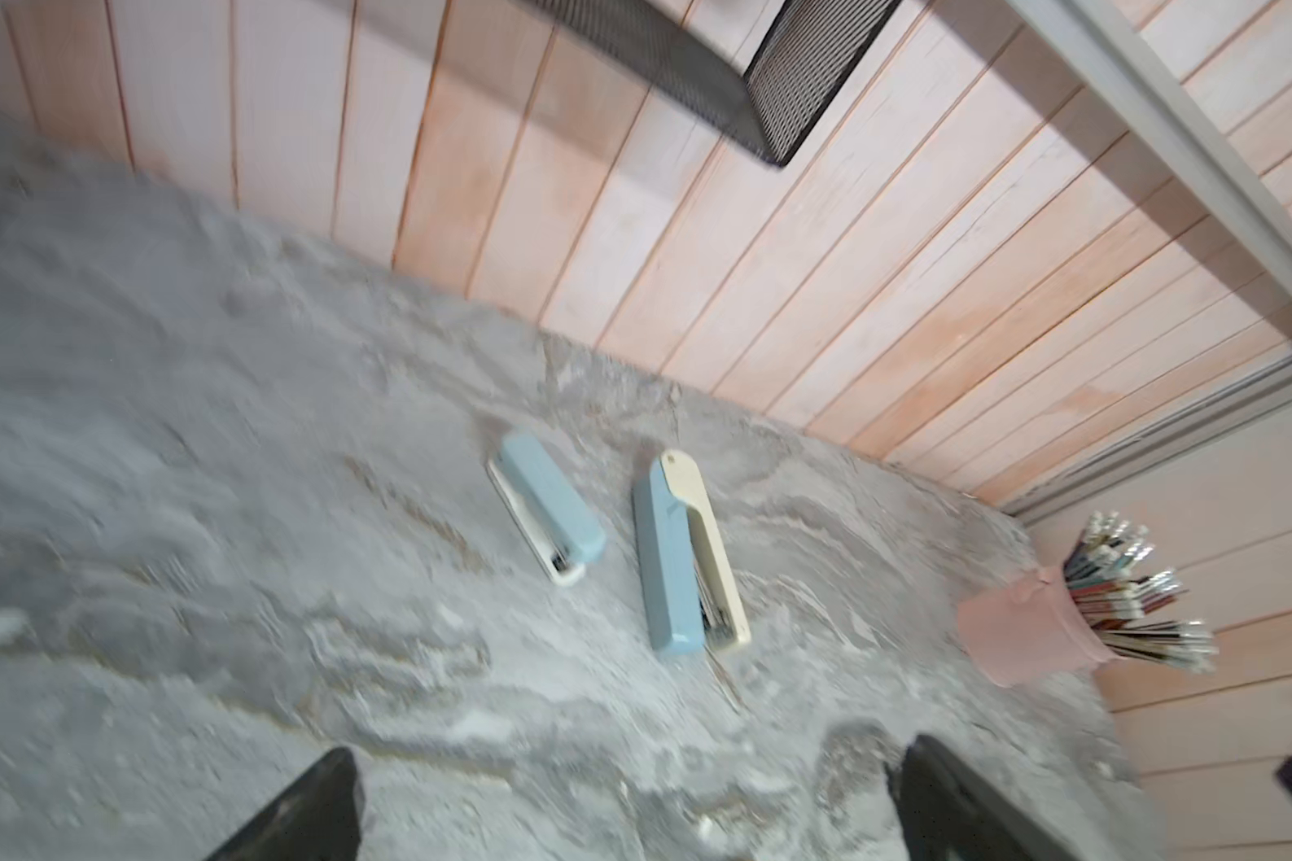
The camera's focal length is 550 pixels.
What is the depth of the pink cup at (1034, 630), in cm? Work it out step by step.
True span ≈ 10.7 cm
Edges: (973, 659), (1078, 611)
Span in the image = √((1078 − 973)² + (659 − 611)²) = 115 px
Distance = focal length × true span ÷ span in the image = 550 × 10.7 ÷ 115 = 51.2 cm
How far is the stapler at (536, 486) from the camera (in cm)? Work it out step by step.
True span ≈ 10.3 cm
Edges: (506, 435), (585, 569)
Span in the image = √((585 − 506)² + (569 − 435)²) = 156 px
Distance = focal length × true span ÷ span in the image = 550 × 10.3 ÷ 156 = 36.3 cm
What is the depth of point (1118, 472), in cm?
71.2
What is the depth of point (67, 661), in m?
0.249
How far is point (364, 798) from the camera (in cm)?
27.5
